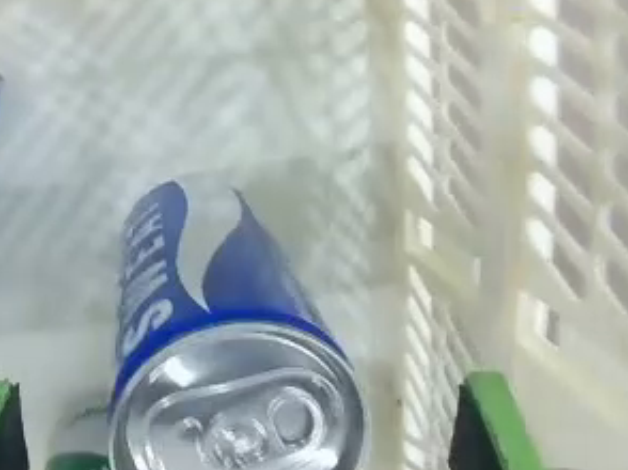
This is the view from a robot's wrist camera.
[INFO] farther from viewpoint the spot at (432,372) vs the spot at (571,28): the spot at (432,372)
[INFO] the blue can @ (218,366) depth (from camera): 143mm
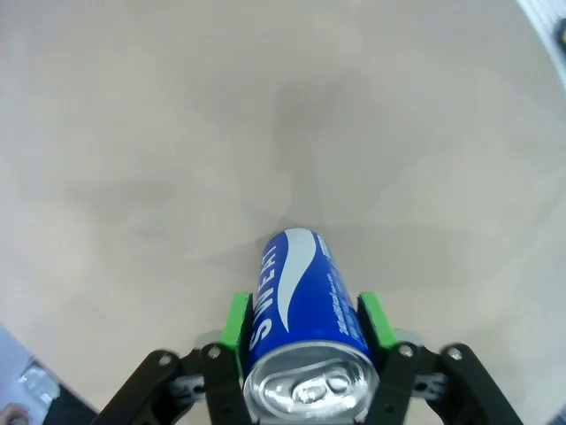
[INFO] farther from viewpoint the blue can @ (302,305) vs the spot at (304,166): the spot at (304,166)
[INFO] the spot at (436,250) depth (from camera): 237mm
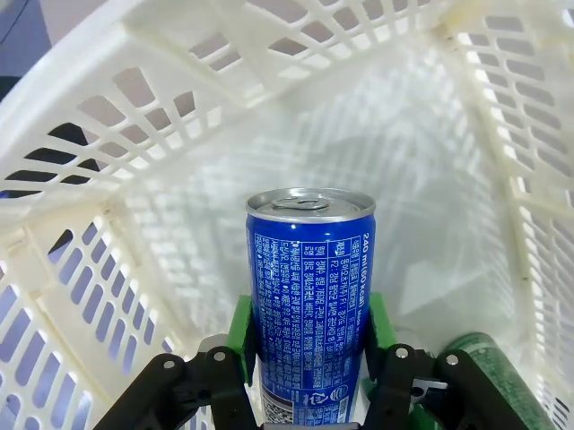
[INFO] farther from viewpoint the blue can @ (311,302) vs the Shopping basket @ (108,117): the blue can
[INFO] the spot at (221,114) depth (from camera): 156mm
